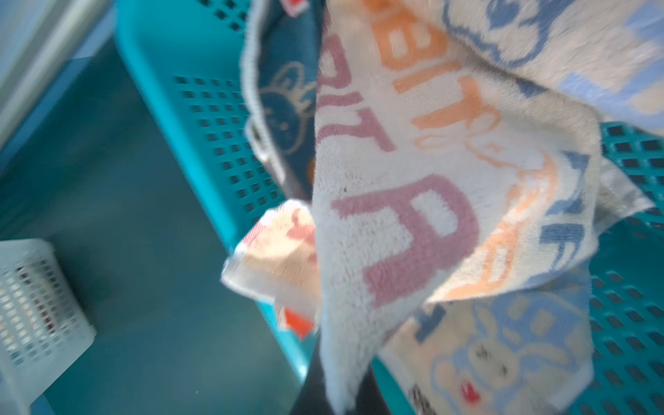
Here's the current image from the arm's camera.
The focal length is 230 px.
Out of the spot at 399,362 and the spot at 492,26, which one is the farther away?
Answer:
spot at 399,362
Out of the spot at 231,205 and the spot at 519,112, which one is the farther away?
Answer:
spot at 231,205
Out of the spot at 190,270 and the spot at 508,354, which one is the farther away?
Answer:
spot at 190,270
